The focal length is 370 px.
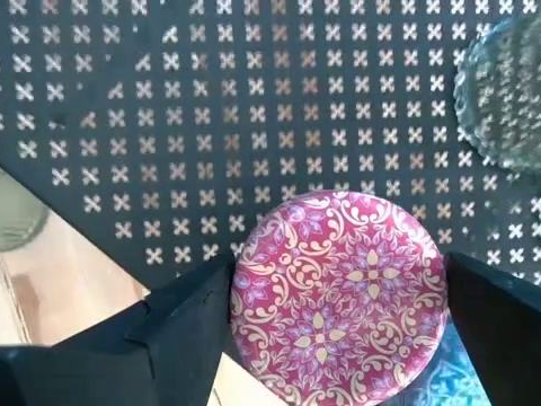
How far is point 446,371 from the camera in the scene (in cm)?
11.5

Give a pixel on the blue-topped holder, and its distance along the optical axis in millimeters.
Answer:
[457, 367], 114 millimeters

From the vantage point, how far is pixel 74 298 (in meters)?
0.294

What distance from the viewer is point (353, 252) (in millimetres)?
94

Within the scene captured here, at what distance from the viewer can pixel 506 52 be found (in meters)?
0.131

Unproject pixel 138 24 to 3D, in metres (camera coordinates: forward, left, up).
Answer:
(0.153, 0.052, 0.071)

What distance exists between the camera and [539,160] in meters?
0.138

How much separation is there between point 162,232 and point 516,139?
0.478 ft

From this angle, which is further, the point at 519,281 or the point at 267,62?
the point at 267,62

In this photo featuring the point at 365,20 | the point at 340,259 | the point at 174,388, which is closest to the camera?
the point at 174,388

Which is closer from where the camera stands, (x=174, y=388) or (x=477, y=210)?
(x=174, y=388)

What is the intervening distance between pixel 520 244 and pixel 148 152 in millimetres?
161

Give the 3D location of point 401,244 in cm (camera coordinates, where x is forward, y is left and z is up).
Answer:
(9.4, -3.5, -1.1)

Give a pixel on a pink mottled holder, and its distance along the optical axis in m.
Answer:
[337,296], 0.094 m

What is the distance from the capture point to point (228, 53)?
150 millimetres

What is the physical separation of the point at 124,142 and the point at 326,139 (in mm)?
81

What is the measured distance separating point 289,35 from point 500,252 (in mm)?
128

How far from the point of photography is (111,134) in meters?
0.154

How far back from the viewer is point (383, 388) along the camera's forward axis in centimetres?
9.4
